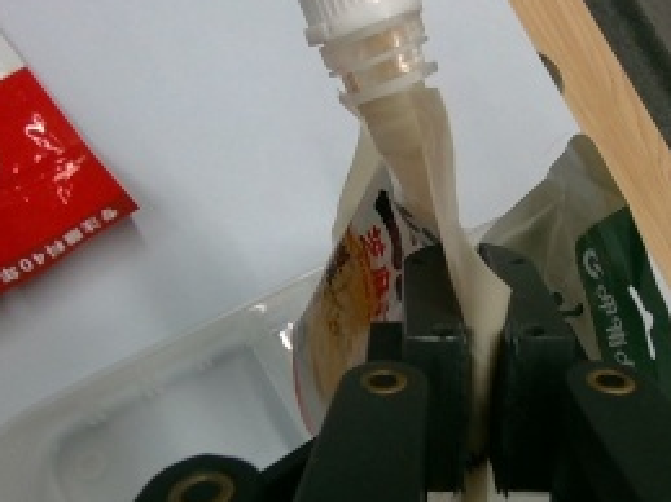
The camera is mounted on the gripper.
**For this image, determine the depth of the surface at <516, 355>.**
7.4 centimetres

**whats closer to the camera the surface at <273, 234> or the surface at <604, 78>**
the surface at <273, 234>

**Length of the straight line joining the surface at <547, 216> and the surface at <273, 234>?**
15.1 centimetres

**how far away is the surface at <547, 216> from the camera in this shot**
21.7 centimetres

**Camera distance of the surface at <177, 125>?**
31.6 centimetres

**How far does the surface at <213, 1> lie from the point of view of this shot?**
34.0 centimetres

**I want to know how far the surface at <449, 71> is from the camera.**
36.2 centimetres

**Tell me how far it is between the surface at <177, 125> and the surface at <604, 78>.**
31.8 centimetres

